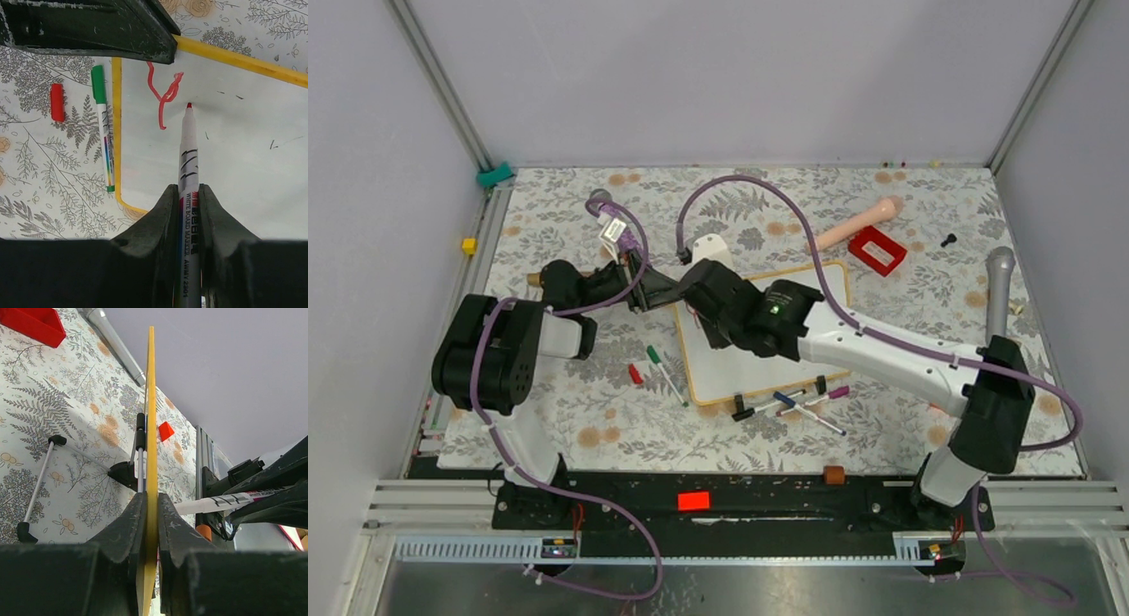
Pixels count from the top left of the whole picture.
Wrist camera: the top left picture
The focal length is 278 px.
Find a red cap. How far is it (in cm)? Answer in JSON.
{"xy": [57, 102], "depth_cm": 30.7}
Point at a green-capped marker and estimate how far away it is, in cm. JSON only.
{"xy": [103, 128], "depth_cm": 30.9}
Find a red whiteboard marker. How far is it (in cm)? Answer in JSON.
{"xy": [187, 148], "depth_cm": 14.6}
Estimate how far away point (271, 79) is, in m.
0.153
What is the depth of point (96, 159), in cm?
32.1
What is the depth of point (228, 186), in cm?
24.6
